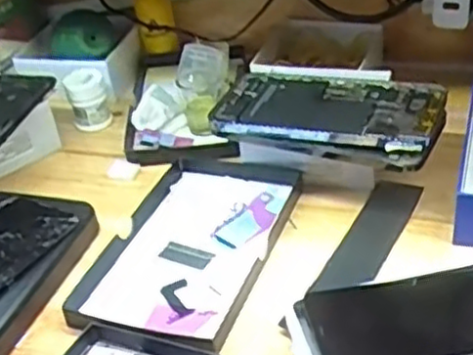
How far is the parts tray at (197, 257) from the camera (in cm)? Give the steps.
Endpoints: (67, 324), (301, 177)
Physical size ≈ 19.3 cm
Size in the image = sqrt((301 - 67)^2 + (324 - 177)^2) = 276 px
Focal length ≈ 720 px
Distance from the camera = focal length * physical size / size in the image = 720 * 19.3 / 276 = 50.3 cm
